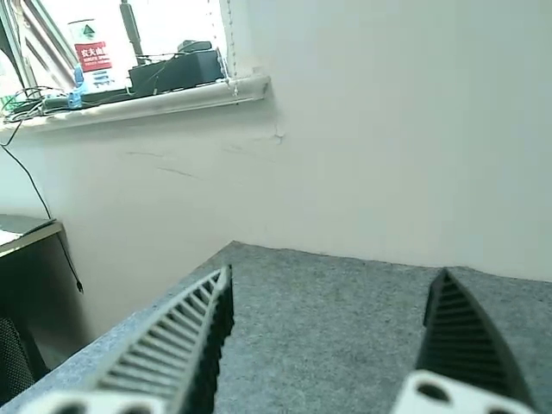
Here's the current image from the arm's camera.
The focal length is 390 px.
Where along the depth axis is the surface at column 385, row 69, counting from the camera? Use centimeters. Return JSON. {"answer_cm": 46.4}
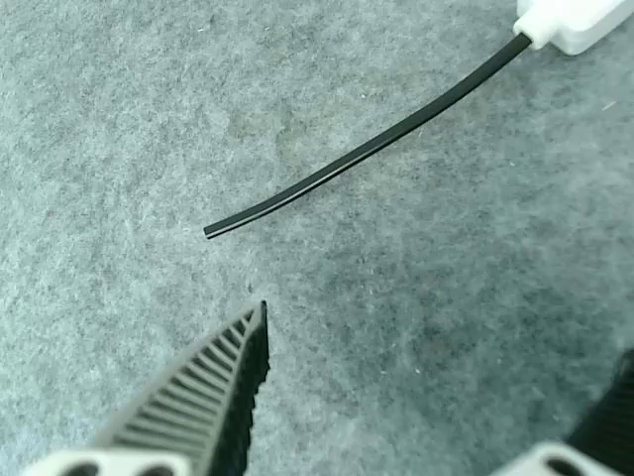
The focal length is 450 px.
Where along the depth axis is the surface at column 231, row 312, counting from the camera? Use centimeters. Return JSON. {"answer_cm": 17.2}
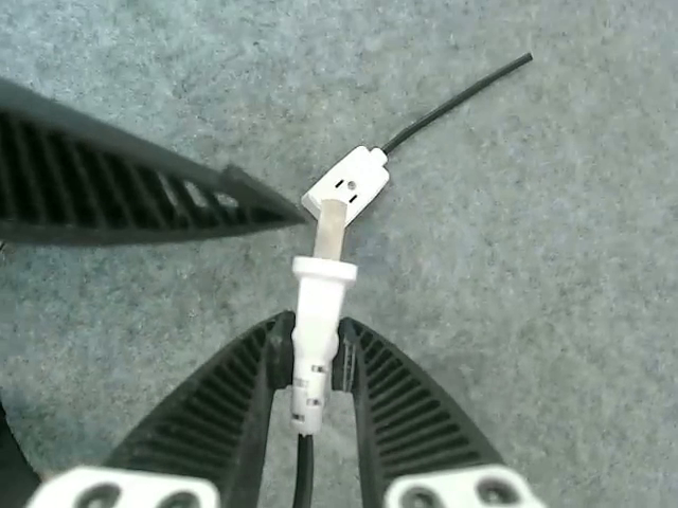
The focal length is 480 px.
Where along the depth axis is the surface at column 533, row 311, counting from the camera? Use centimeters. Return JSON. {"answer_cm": 33.9}
